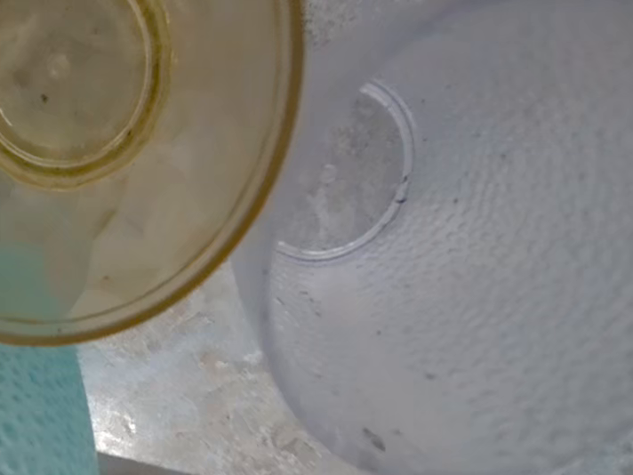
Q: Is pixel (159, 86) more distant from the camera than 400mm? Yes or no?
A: no
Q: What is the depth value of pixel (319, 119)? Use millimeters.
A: 176mm
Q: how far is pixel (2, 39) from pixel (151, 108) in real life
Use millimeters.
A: 41mm
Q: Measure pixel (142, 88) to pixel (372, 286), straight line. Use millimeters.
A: 86mm
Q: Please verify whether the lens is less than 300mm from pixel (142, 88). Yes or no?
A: yes
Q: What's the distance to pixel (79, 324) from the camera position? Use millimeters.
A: 88mm
